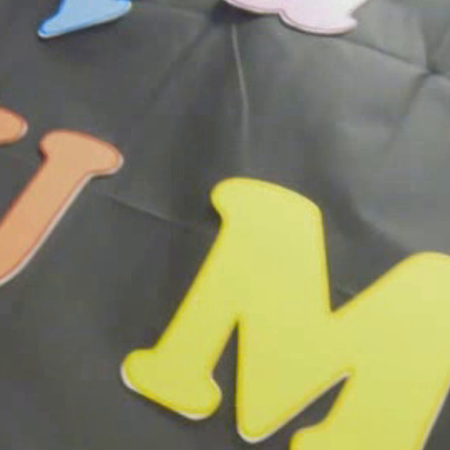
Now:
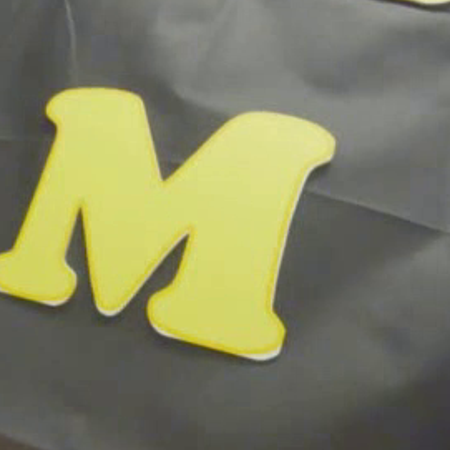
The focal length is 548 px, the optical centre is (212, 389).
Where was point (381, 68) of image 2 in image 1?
out of view
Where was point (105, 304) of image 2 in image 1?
[247, 429]
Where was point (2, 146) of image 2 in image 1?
[152, 223]
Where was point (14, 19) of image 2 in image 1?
[174, 67]
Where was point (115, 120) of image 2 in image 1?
[288, 229]
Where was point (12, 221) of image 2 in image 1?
[158, 316]
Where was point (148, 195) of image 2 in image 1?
[313, 324]
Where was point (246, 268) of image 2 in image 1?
[400, 423]
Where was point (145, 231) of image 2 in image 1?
[304, 364]
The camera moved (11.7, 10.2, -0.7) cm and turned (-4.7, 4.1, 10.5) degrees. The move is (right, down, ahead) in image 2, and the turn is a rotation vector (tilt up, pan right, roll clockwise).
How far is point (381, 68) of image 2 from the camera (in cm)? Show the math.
In image 1: out of view, so can't triangulate
Depth by eye ~ 55.6 cm
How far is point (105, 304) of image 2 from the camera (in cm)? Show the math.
In image 1: (247, 429)
Lens distortion: too large to triangulate
Depth by eye ~ 59.3 cm
